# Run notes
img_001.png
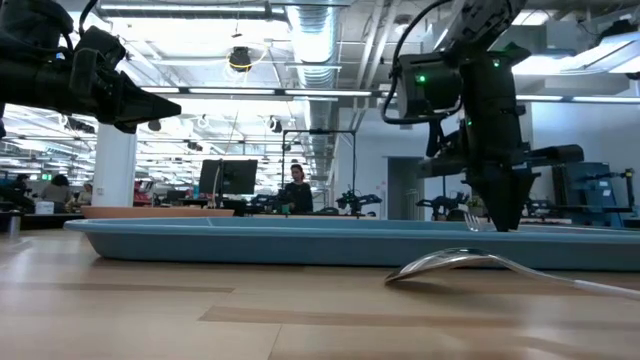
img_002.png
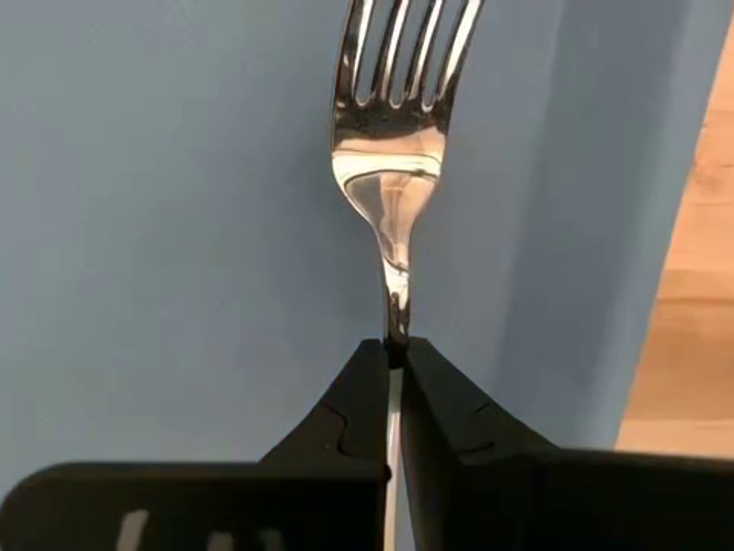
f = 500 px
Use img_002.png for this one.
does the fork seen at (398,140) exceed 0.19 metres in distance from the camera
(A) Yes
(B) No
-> (B)
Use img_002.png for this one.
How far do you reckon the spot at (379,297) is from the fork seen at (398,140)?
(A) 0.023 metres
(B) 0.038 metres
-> (B)
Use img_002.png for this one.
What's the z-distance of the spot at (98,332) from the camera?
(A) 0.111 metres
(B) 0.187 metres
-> (A)
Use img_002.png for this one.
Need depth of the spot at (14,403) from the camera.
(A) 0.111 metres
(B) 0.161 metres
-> (A)
